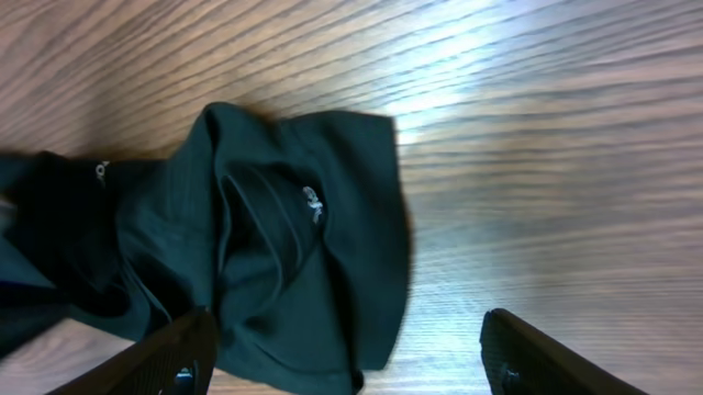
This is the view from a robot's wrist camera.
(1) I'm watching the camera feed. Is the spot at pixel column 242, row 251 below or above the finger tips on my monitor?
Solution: above
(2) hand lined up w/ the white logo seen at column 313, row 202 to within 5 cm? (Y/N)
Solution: Y
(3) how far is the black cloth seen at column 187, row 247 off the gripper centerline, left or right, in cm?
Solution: left: 9.9 cm
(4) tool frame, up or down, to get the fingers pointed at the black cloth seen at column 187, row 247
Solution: down
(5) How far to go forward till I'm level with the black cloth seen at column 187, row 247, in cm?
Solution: 11.2 cm
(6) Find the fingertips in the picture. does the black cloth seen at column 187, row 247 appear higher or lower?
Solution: higher
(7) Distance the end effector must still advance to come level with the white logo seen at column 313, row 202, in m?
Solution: 0.108 m
